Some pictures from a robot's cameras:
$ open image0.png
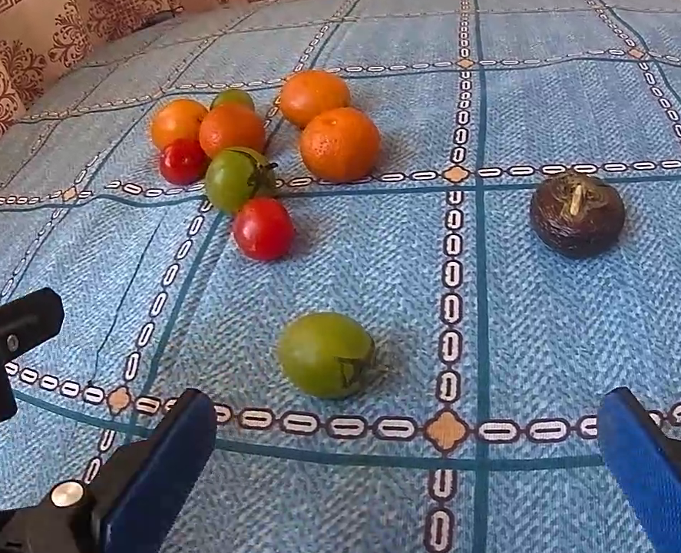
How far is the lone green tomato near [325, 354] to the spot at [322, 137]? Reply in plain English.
It's about 11.5 cm.
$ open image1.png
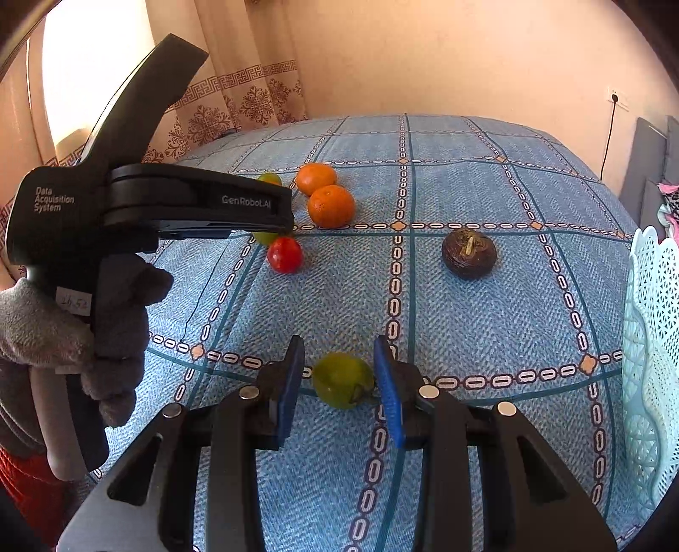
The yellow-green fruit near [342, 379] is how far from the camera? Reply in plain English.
The depth is 10.6 cm.
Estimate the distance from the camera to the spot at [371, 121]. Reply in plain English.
43.2 cm, roughly.
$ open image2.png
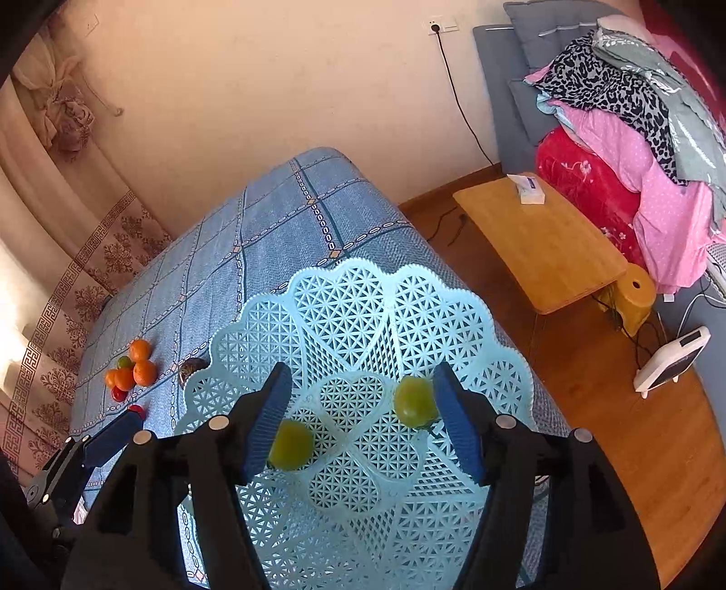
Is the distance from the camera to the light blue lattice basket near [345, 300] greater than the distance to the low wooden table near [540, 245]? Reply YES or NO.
NO
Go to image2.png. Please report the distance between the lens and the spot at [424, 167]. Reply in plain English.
Roughly 126.0 cm from the viewpoint.
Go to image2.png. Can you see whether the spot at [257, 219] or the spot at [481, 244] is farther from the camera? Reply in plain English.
The more distant is the spot at [481, 244].
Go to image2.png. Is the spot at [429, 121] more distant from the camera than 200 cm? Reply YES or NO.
NO
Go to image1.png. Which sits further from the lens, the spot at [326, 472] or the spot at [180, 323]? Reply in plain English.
It would be the spot at [180, 323].
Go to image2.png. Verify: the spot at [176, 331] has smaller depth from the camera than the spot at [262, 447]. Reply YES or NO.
NO
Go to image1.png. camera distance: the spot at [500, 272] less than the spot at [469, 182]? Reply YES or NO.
YES
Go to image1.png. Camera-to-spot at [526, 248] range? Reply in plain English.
I'd say 16.3 cm.
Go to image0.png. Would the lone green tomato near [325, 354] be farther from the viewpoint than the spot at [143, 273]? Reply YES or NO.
NO
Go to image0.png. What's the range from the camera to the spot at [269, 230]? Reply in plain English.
19.5 cm.
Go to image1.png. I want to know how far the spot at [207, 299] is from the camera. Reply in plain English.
Somewhere near 18.9 cm.
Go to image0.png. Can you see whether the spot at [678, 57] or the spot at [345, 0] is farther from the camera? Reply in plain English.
The spot at [345, 0] lies farther out.
